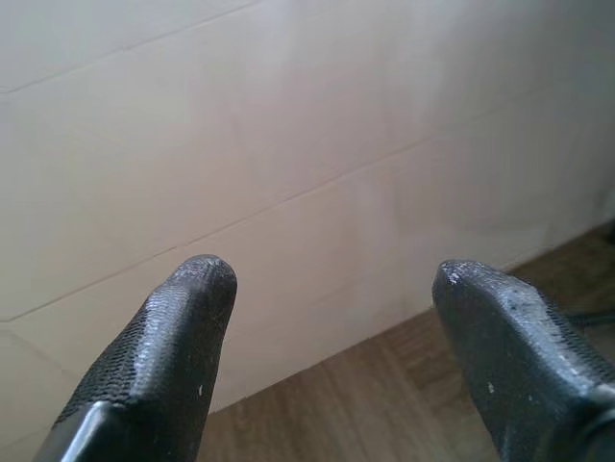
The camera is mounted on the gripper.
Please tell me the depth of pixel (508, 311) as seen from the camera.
The camera's distance to pixel (508, 311) comes out to 6.8 centimetres.
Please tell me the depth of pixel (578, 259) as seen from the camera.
The camera's distance to pixel (578, 259) comes out to 88.2 centimetres.
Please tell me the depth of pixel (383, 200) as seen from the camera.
The camera's distance to pixel (383, 200) comes out to 61.1 centimetres.
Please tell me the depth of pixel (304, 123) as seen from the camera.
The camera's distance to pixel (304, 123) comes out to 48.1 centimetres.
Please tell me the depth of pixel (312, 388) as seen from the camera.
The camera's distance to pixel (312, 388) comes out to 83.4 centimetres.
